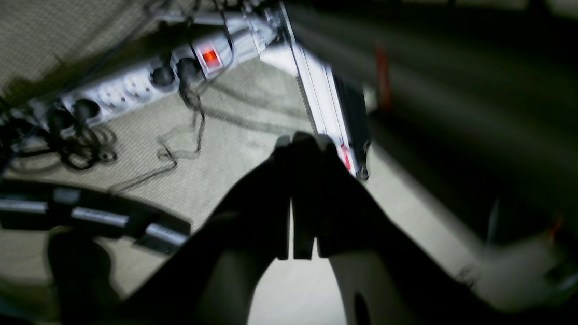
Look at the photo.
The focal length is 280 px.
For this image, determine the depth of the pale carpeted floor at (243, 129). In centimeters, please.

The pale carpeted floor at (243, 129) sits 46.8 centimetres from the camera.

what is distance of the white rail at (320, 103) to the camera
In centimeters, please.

The white rail at (320, 103) has a depth from the camera of 44.9 centimetres.

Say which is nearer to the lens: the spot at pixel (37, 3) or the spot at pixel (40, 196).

Of the spot at pixel (37, 3) and the spot at pixel (40, 196), the camera is closer to the spot at pixel (37, 3).

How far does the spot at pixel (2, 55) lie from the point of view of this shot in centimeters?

In camera coordinates, the spot at pixel (2, 55) has a depth of 36.3 centimetres.

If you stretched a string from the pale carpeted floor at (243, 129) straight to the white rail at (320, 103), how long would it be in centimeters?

Taking depth into account, the pale carpeted floor at (243, 129) and the white rail at (320, 103) are 13.3 centimetres apart.

